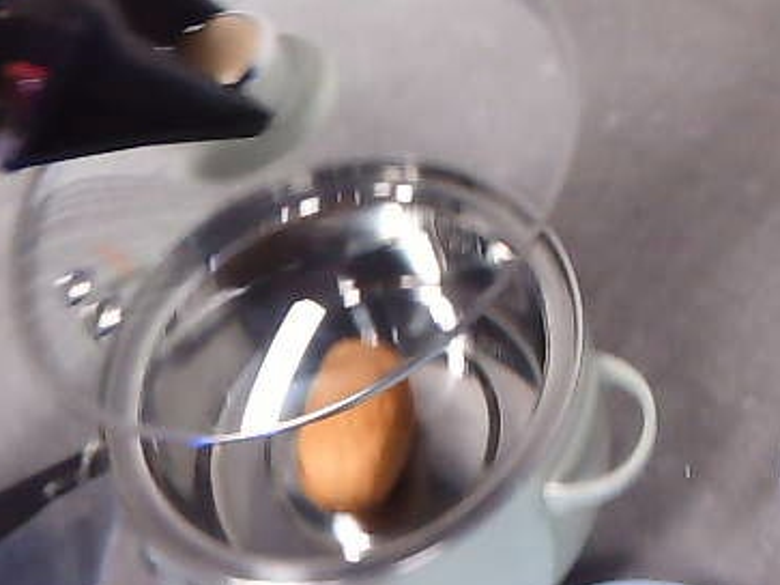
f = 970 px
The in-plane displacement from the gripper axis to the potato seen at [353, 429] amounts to 50 mm to the left and 161 mm down.
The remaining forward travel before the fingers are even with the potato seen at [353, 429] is 295 mm.
